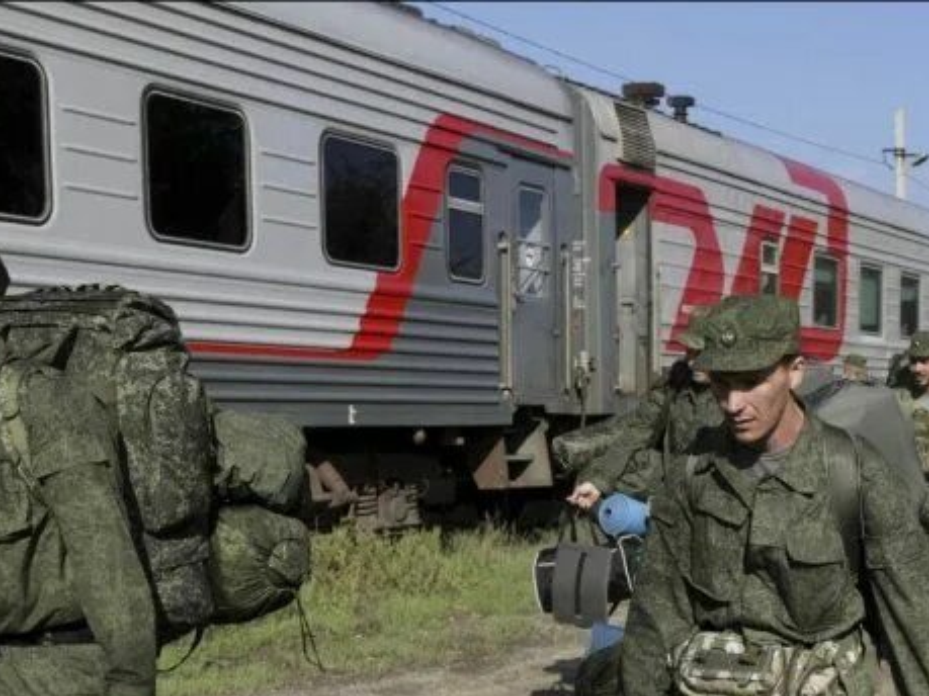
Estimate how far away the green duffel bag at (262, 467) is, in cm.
385.9
